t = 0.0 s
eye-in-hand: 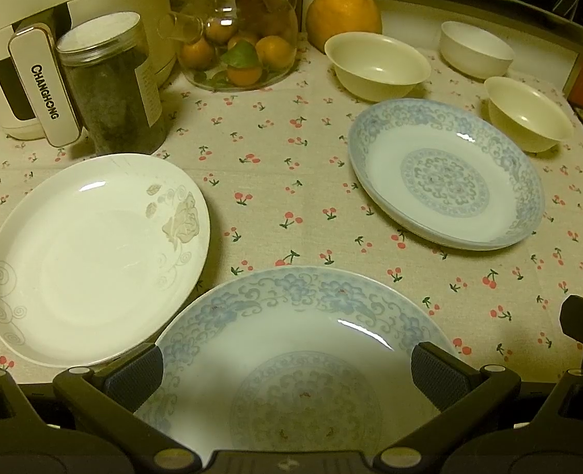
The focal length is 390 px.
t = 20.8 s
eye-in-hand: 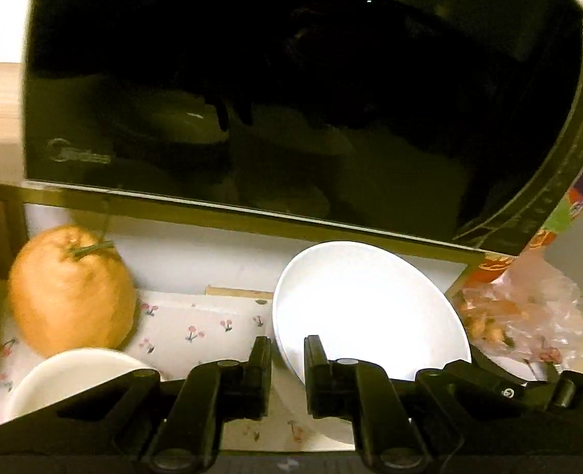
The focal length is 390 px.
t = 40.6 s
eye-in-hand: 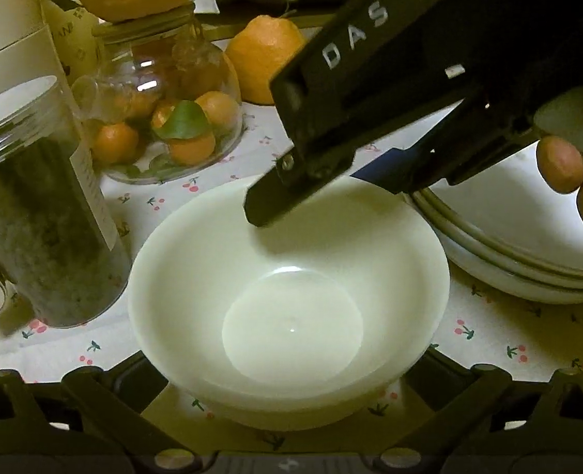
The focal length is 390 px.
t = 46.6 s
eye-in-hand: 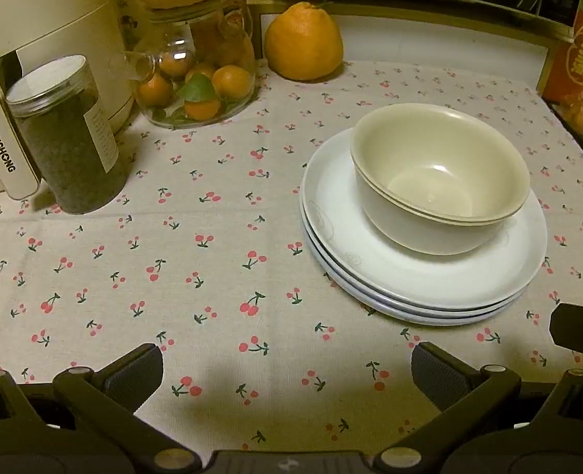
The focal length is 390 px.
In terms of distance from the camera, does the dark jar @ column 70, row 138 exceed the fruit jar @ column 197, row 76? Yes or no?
No.
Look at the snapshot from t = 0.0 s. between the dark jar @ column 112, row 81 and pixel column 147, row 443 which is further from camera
Between pixel column 147, row 443 and the dark jar @ column 112, row 81, the one that lies farther from the camera is the dark jar @ column 112, row 81.
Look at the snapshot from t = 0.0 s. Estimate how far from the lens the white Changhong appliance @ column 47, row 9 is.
The z-distance from the camera to the white Changhong appliance @ column 47, row 9 is 23.4 cm.
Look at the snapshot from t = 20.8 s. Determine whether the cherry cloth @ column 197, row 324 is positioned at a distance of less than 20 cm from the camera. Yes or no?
No.
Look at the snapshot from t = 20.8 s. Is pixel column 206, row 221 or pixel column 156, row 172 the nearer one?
Of pixel column 156, row 172 and pixel column 206, row 221, the one nearer the lens is pixel column 156, row 172.
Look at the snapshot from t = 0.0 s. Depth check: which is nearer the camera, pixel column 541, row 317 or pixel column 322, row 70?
Out of pixel column 541, row 317 and pixel column 322, row 70, closest to the camera is pixel column 541, row 317.
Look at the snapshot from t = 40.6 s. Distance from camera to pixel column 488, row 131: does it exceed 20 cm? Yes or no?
No.
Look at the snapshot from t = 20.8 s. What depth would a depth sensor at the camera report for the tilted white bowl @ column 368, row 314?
The tilted white bowl @ column 368, row 314 sits 21.3 cm from the camera.
